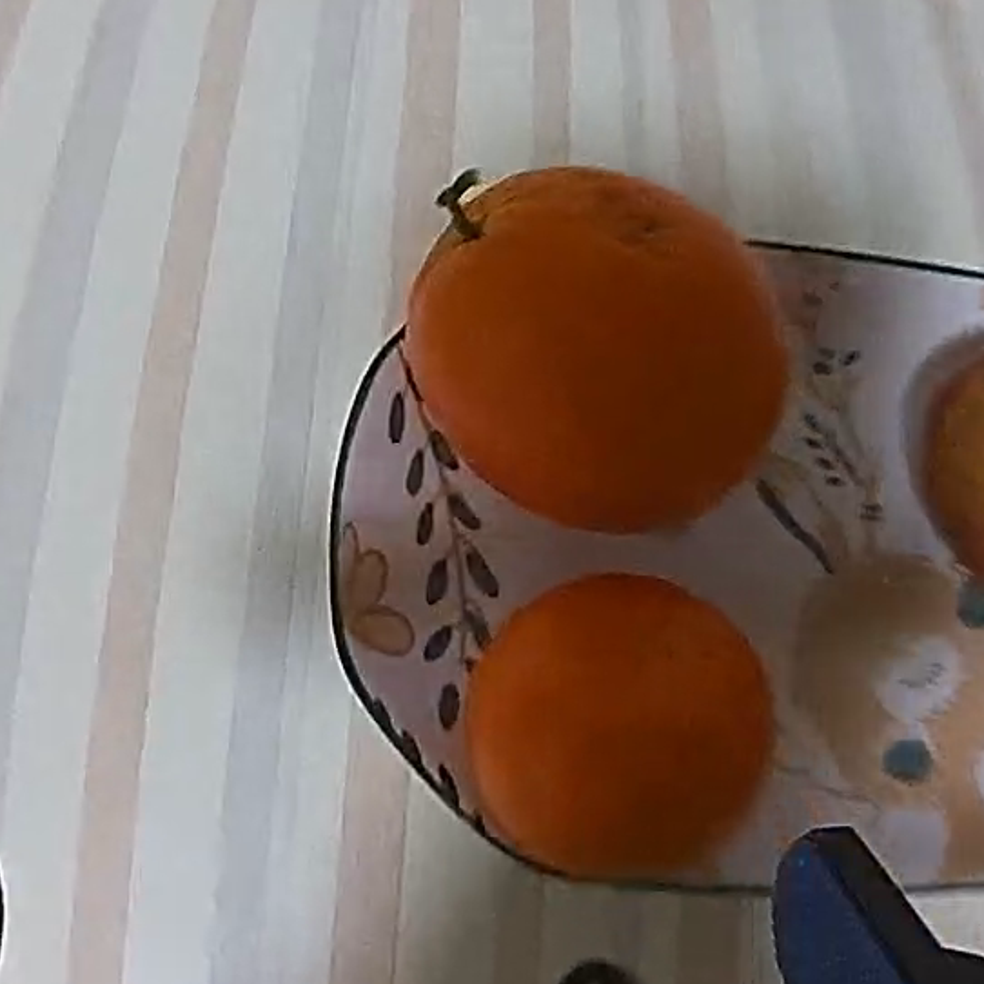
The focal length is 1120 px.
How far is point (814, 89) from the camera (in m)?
0.32
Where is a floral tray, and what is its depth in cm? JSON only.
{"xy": [883, 645], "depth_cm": 26.0}
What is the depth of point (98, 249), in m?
0.31
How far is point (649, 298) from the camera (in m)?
0.20
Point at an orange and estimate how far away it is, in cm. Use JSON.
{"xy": [621, 727], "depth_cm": 20.4}
